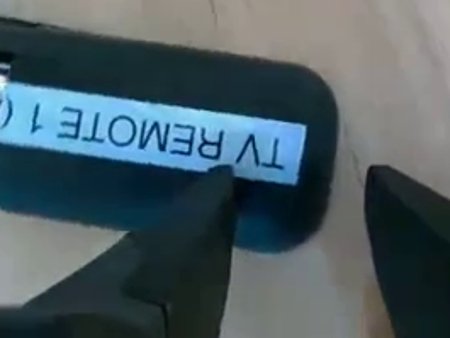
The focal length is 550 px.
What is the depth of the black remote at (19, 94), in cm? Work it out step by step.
True size ~ 3.9 cm
Edge pixels: (0, 206), (32, 22)
Size in the image = sqrt((32 - 0)**2 + (206 - 22)**2) = 187 px
Distance = focal length * true size / size in the image = 550 * 3.9 / 187 = 11.5 cm
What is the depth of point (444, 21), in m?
0.122
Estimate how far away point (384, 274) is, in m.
0.095
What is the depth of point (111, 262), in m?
0.067
